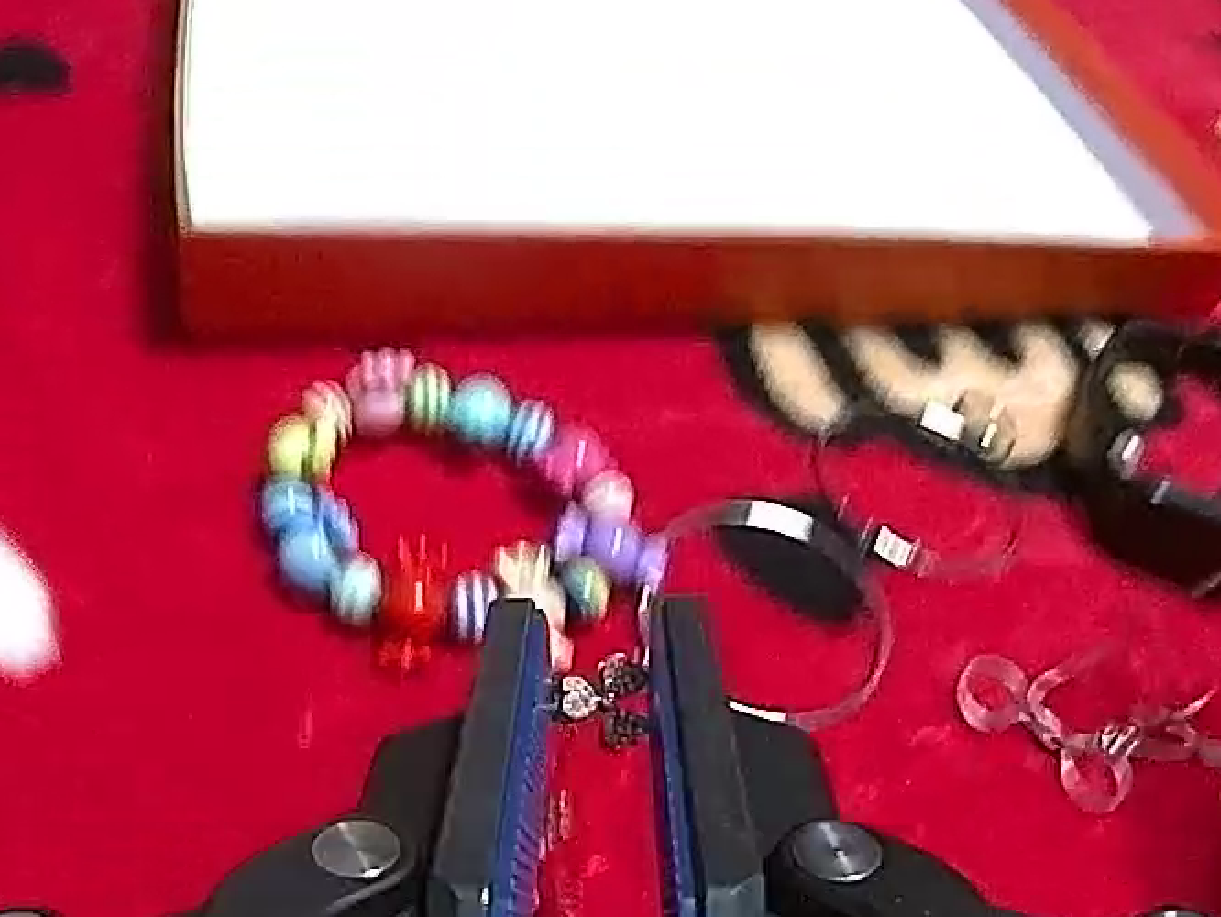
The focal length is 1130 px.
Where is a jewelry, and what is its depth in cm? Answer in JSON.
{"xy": [600, 547], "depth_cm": 19.5}
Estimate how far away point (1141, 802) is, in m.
0.184
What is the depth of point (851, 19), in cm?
39.0
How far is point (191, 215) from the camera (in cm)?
19.6
